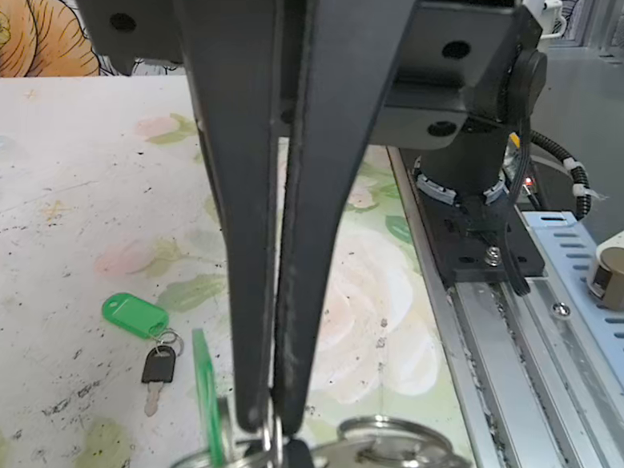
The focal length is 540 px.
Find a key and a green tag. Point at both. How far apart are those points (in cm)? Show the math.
Key: at (161, 358), depth ≈ 32.1 cm
Green tag: at (129, 312), depth ≈ 35.2 cm
Gap across the image ≈ 3.3 cm
Depth gap = 35.2 - 32.1 = 3.1 cm
Straight-line distance = √(gap across the image² + depth gap²) = √(3.3² + 3.1²) = 4.5 cm
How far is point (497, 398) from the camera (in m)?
0.300
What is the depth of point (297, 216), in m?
0.095
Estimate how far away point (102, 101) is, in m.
0.608
